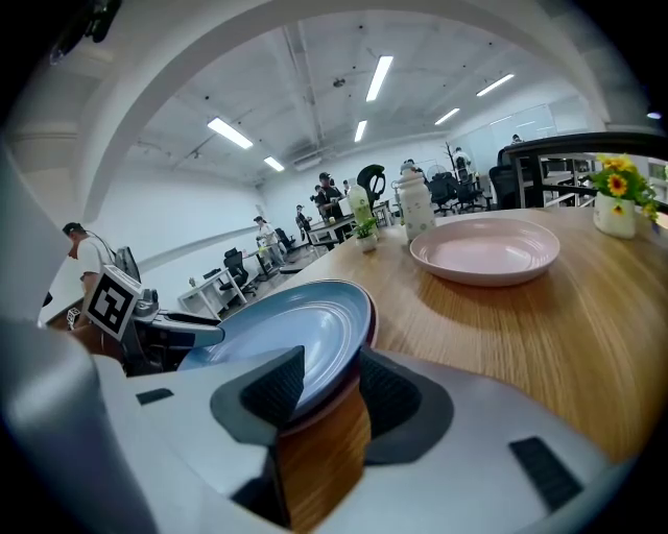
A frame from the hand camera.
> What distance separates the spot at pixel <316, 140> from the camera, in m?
4.330 metres
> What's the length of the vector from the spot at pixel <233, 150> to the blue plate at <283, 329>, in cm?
470.4 centimetres
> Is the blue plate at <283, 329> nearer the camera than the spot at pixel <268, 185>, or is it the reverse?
The blue plate at <283, 329>
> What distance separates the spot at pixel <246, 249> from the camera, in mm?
4121 millimetres
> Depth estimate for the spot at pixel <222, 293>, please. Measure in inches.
115.5 inches
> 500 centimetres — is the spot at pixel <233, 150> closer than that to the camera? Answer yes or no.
Yes
